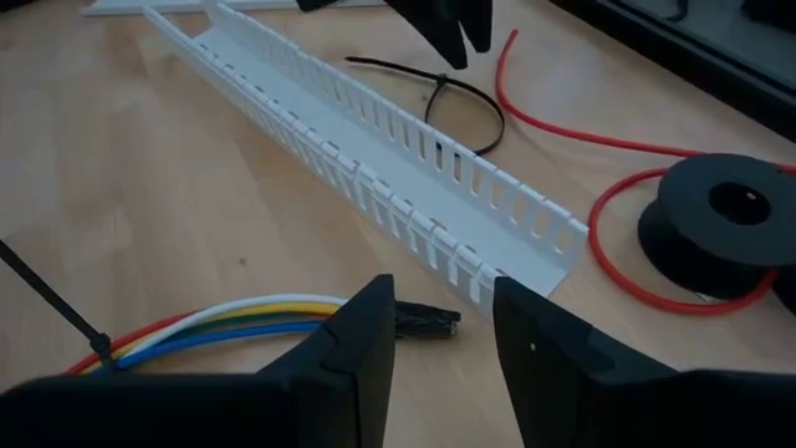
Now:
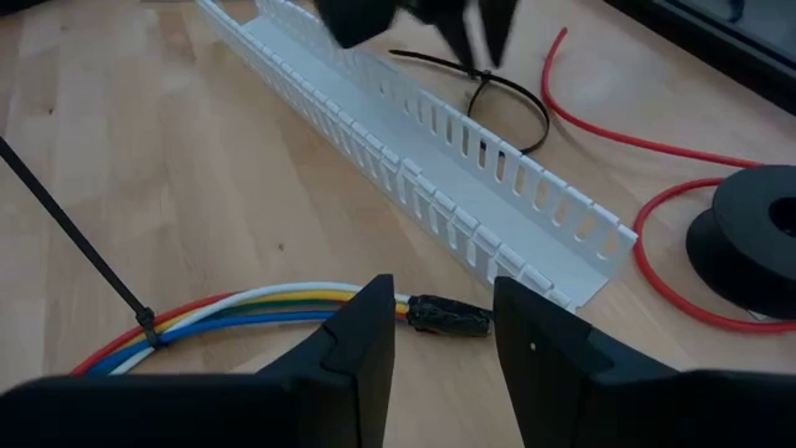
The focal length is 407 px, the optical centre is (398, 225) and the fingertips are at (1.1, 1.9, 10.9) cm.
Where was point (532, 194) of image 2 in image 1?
[489, 193]
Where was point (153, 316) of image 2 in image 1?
[109, 342]
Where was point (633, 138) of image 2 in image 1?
[584, 134]
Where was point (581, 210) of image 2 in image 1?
[535, 207]
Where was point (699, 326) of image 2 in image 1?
[654, 312]
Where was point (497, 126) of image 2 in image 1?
[452, 128]
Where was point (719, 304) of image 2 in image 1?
[670, 289]
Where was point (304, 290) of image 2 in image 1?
[269, 303]
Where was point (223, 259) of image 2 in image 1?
[182, 278]
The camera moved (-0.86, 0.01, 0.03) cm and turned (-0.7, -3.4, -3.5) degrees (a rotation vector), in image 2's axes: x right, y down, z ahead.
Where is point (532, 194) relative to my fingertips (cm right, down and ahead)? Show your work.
Same point in image 1: (489, 193)
Lens distortion: small
Corrected for the turn = (489, 193) rotated by (0.7, 3.4, 3.5) degrees = (517, 194)
Disparity in x = 517 - 532 = -15 px
Pixels from centre = 517 - 398 = 119 px
Depth = (focal length * move right - pixels from centre * move ahead) / disparity = (407 * (-0.86) - 119 * 0.03) / (-15) = (-350.02 - 3.57) / (-15) = -353.59 / (-15) = 23.6 cm
Right of the camera = (x - centre x) * depth / focal length = (532 - 398) * 23.6 / 407 = 7.8 cm
Down from the camera = (y - centre y) * depth / focal length = (194 - 225) * 23.6 / 407 = -1.8 cm
Offset = (right, down, depth) - fingertips = (7.8, -1.8, 23.6) - (1.1, 1.9, 10.9) = (6.7, -3.7, 12.7) cm
Between the fingers? no
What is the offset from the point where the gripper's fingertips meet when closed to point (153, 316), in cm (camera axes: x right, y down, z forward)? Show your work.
Same point in image 1: (109, 342)
Lens distortion: small, but the parallax is too slight for a reliable depth
Depth ~ 23.0 cm
Right of the camera ~ -14.0 cm
Down from the camera ~ 5.2 cm
Offset = (right, down, depth) - fingertips = (-14.0, 5.2, 23.0) - (1.1, 1.9, 10.9) = (-15.1, 3.3, 12.1) cm
Between the fingers? no
